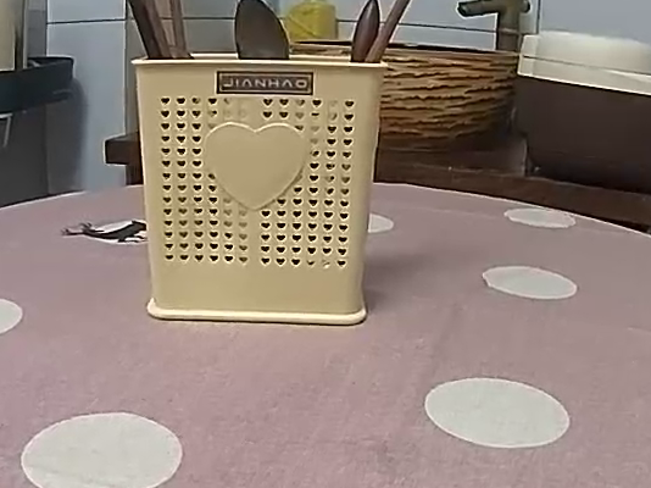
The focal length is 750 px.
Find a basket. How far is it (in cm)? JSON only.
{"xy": [257, 157], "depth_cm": 40.9}
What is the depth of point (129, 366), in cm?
38.7
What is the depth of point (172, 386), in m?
0.369
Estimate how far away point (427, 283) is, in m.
0.527
